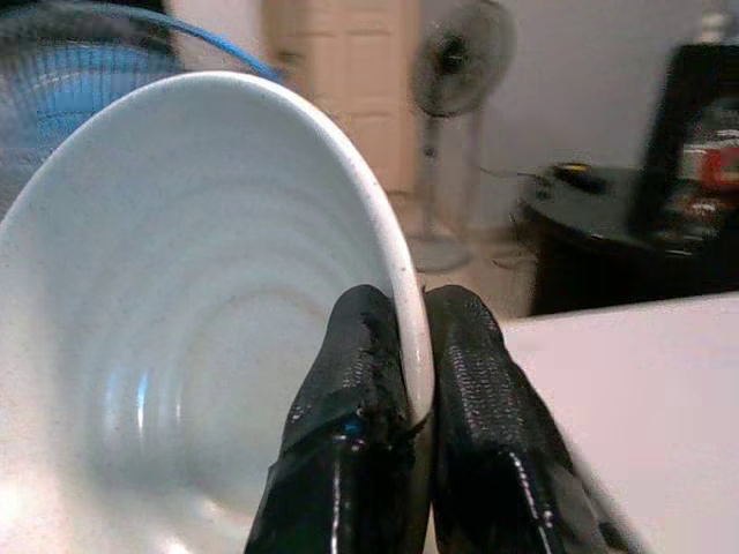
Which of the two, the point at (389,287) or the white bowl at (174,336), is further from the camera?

white bowl at (174,336)

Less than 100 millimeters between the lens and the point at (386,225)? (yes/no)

Yes

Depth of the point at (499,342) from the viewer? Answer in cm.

6.6

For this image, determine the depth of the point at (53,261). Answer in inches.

5.4

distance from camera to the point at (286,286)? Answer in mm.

131

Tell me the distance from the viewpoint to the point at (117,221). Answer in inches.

5.4

